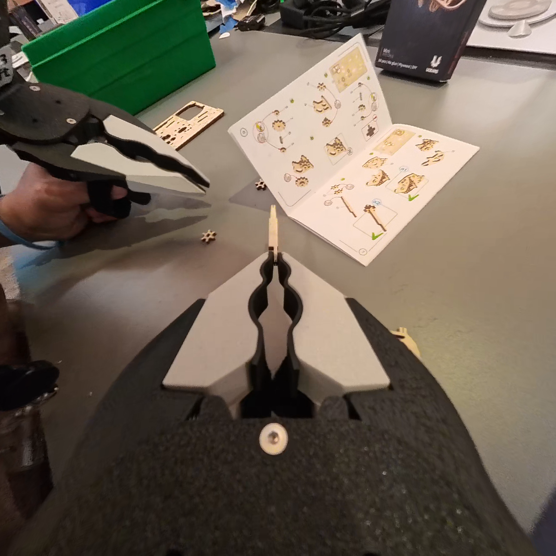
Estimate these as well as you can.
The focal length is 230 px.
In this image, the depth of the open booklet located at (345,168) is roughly 23.8 cm.
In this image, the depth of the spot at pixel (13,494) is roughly 15.5 cm.
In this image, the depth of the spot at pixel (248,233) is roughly 23.0 cm.
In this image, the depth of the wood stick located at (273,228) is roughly 16.3 cm.
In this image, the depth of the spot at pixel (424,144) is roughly 23.1 cm.
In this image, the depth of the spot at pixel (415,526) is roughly 3.9 cm.
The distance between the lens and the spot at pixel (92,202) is 22.3 cm.
